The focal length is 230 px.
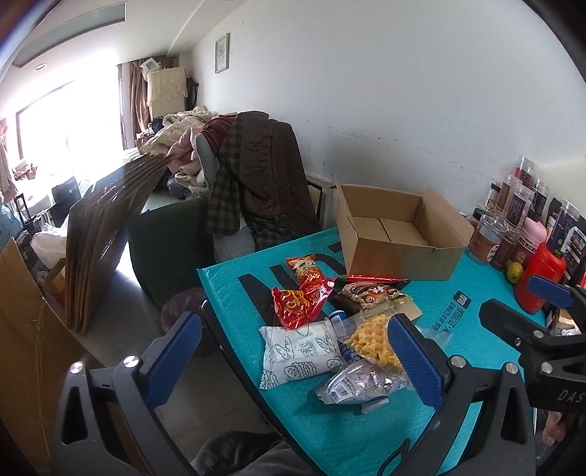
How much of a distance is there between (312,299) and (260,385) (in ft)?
0.44

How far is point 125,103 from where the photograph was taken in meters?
1.94

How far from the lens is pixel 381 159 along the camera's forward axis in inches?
30.64

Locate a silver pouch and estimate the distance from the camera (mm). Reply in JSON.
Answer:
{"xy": [361, 381], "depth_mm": 182}

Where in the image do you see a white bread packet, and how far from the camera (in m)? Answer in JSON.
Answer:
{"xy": [300, 350], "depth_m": 0.235}

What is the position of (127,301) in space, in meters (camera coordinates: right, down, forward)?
(-1.025, 0.338, 1.096)

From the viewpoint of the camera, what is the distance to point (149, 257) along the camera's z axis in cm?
88.0

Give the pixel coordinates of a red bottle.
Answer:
[542, 263]

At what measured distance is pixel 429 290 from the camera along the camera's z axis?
1.179 feet

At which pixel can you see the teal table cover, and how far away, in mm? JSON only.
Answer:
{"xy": [458, 337], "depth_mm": 271}

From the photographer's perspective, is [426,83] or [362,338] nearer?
[362,338]

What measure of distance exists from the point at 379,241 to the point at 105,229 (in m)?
0.77

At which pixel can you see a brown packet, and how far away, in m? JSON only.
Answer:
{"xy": [374, 293], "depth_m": 0.276}

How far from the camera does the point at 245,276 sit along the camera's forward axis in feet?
1.20

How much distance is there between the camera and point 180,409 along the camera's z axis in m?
0.69

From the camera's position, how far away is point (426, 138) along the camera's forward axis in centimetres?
59.5

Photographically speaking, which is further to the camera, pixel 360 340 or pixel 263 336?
pixel 263 336

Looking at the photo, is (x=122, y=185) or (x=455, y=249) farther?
(x=122, y=185)

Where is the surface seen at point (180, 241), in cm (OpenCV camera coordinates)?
(-50.8, -2.7, 93.2)

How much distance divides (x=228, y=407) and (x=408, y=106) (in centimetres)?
135.1

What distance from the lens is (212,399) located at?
30.05 inches

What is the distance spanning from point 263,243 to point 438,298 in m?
0.67
